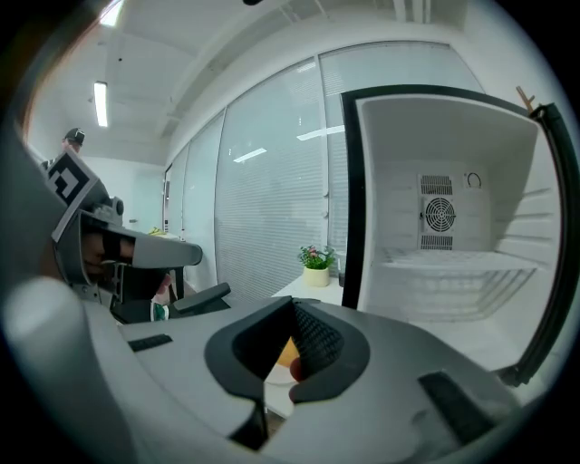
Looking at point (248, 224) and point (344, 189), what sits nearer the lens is point (344, 189).
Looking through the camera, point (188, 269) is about 70.8 inches away.
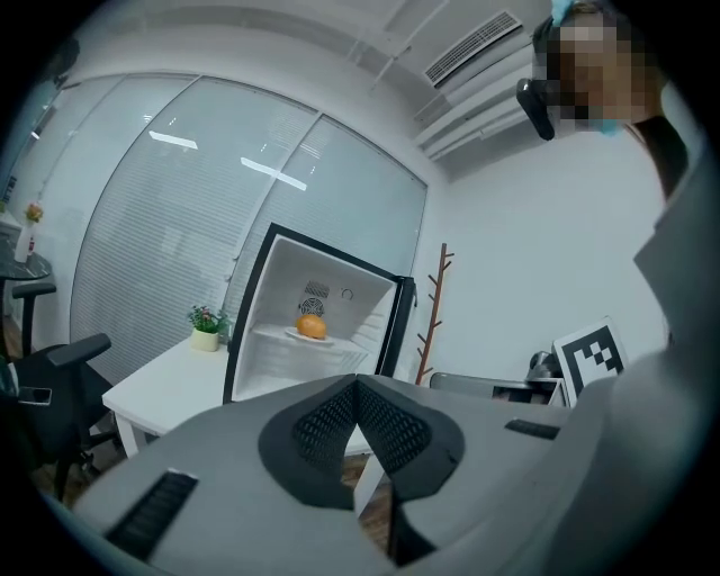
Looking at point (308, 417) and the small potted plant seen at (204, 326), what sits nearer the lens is point (308, 417).
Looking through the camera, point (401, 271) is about 46.9 inches away.
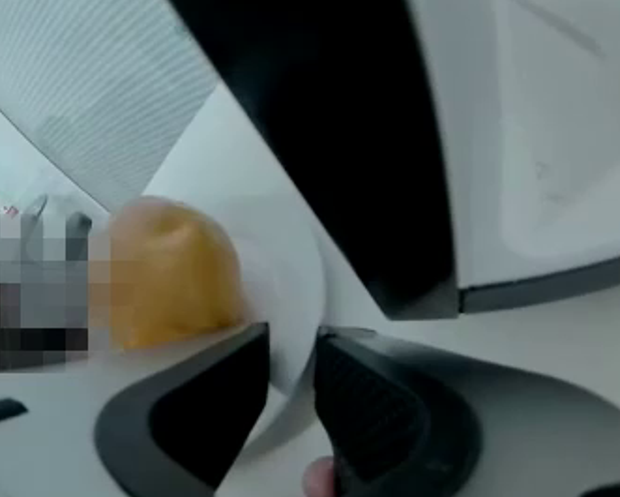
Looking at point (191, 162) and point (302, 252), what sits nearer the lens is point (302, 252).
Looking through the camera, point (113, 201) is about 41.5 inches away.
